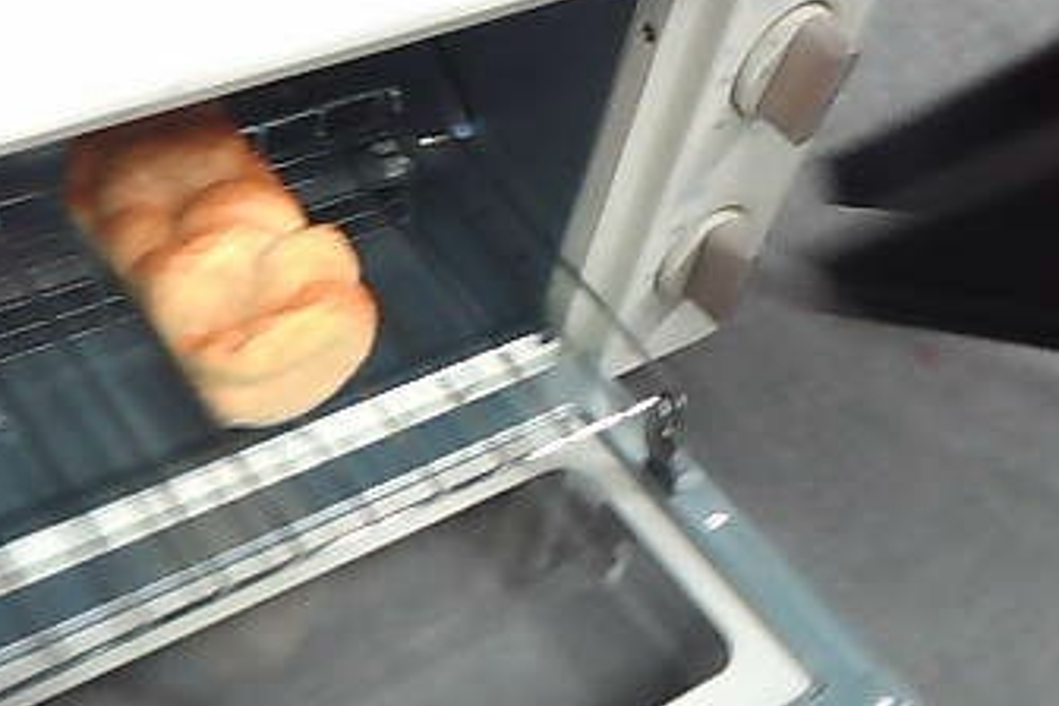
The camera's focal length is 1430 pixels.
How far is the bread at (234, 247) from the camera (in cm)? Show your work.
True size: about 5.3 cm
Edge pixels: (141, 312), (299, 202)
Size in the image = sqrt((299 - 141)^2 + (312 - 202)^2) = 193 px
Distance from the camera = focal length * true size / size in the image = 1430 * 5.3 / 193 = 39.3 cm
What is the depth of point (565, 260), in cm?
44.6
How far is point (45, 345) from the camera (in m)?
0.456
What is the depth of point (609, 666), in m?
0.472
